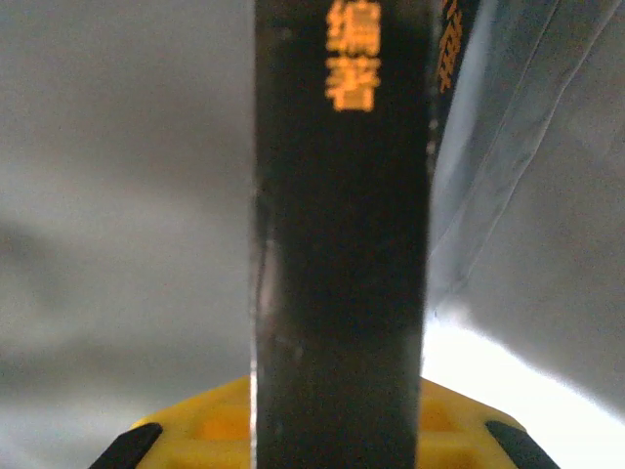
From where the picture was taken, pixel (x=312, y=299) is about 4.7cm away.
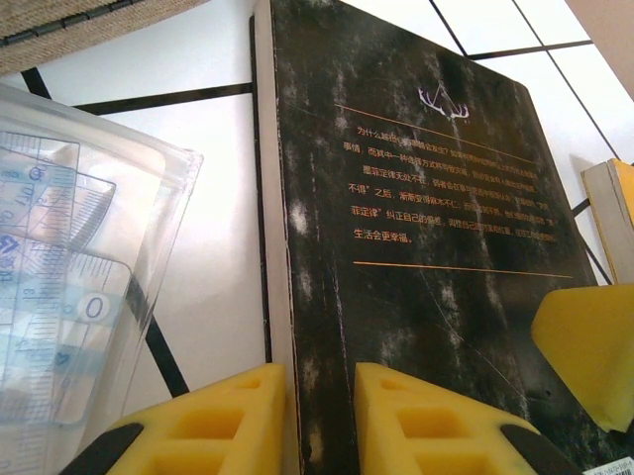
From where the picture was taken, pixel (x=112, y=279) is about 9.2cm away.
